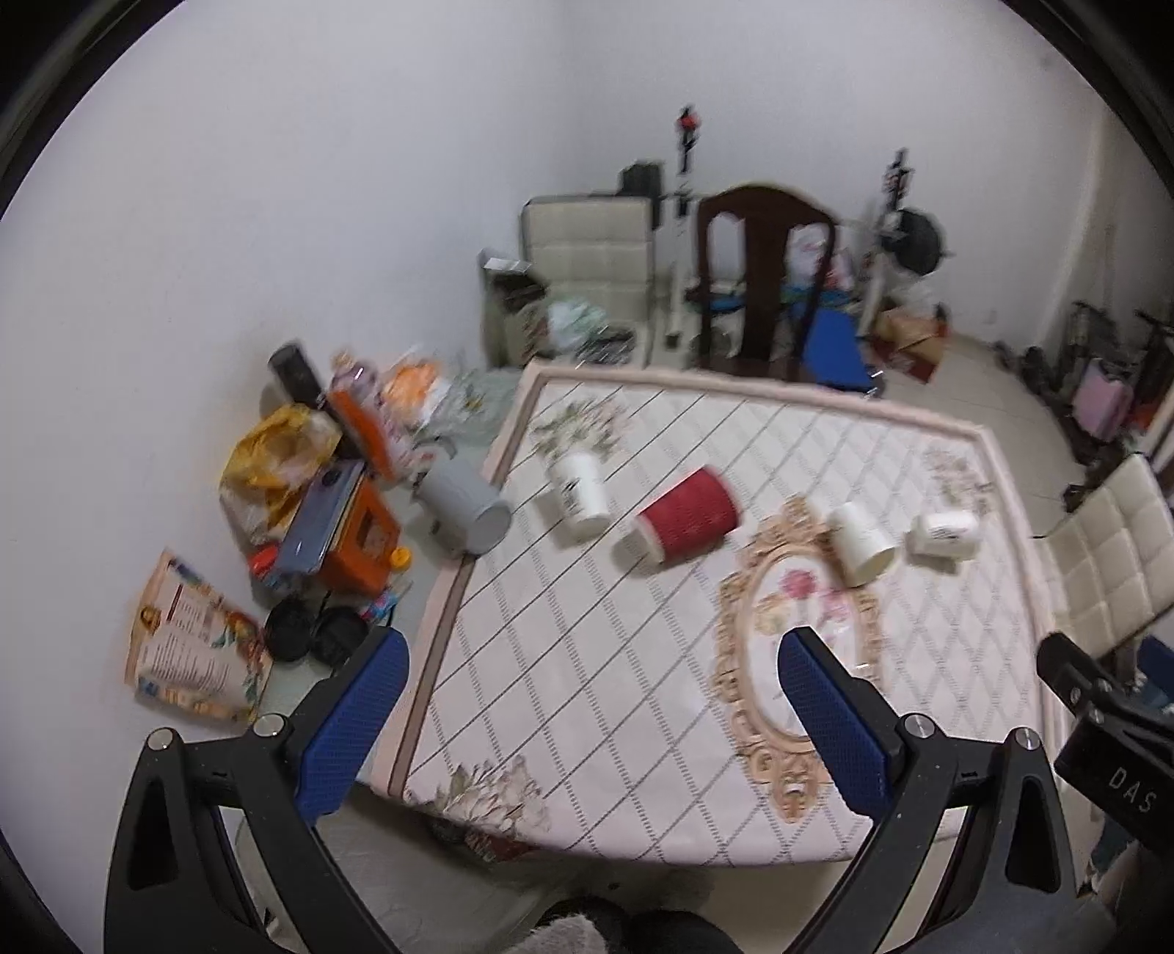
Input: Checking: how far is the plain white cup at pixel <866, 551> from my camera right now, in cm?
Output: 45.1
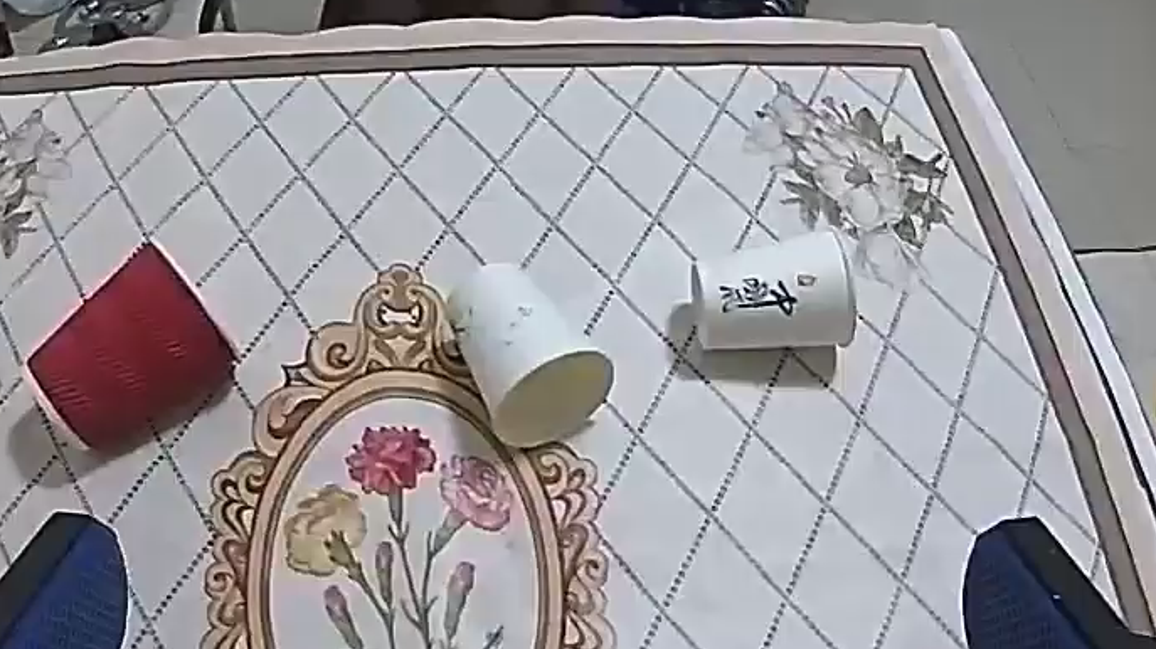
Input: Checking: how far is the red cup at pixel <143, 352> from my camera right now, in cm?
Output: 53.4
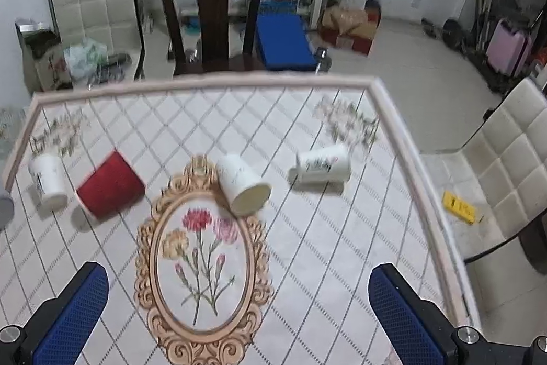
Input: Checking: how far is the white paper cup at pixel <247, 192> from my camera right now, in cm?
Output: 50.5
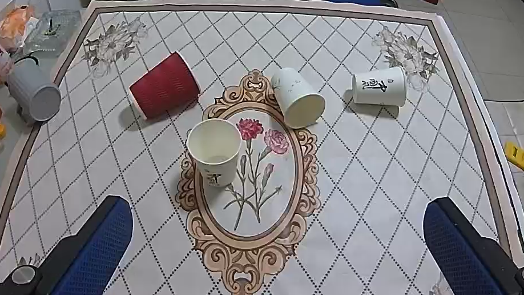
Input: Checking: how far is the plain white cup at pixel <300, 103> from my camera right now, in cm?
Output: 55.1
